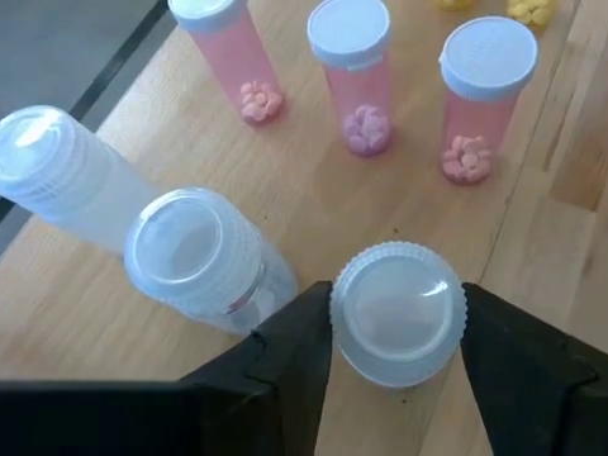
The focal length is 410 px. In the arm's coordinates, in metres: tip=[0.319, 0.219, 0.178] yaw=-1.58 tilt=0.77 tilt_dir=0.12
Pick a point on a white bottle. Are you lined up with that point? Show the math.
White bottle: pixel (48, 165)
Where the gripper would land if lowered vertically: (402, 302)
Gap right in the picture ~ -0.104 m
Gap up in the picture ~ 0.041 m
Picture right, in the arm's axes = (cos(yaw), sin(yaw)) = (cos(-1.58), sin(-1.58)) = (-0.009, -1.000)
Picture up, in the arm's axes = (-sin(yaw), cos(yaw)) = (1.000, -0.009)
Move = gap right * picture right + gap up * picture up = -0.104 * (-0.009, -1.000) + 0.041 * (1.000, -0.009) = (0.042, 0.104) m
Goal = tip + move = (0.319, 0.219) + (0.042, 0.104) = (0.361, 0.323) m
Length of the move = sqrt(0.042**2 + 0.104**2) = 0.112 m
Lined up (within 0.02 m)? 0.112 >= 0.02, so no
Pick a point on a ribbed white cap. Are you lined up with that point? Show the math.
Ribbed white cap: pixel (487, 61)
Where the gripper would land if lowered vertically: (402, 302)
Gap right in the picture ~ 0.027 m
Gap up in the picture ~ 0.065 m
Picture right, in the arm's axes = (cos(yaw), sin(yaw)) = (cos(-1.58), sin(-1.58)) = (-0.009, -1.000)
Picture up, in the arm's axes = (-sin(yaw), cos(yaw)) = (1.000, -0.009)
Move = gap right * picture right + gap up * picture up = 0.027 * (-0.009, -1.000) + 0.065 * (1.000, -0.009) = (0.065, -0.028) m
Goal = tip + move = (0.319, 0.219) + (0.065, -0.028) = (0.384, 0.191) m
Length of the move = sqrt(0.065**2 + (-0.028)**2) = 0.071 m
Lined up (within 0.02 m)? 0.071 >= 0.02, so no
